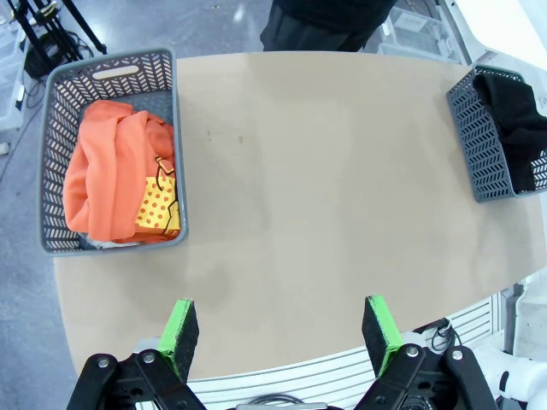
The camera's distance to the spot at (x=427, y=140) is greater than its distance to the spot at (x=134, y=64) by 174 mm.
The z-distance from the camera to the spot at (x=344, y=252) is 540 mm.
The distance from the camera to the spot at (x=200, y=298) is 491 mm.
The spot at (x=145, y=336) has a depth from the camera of 466 mm.
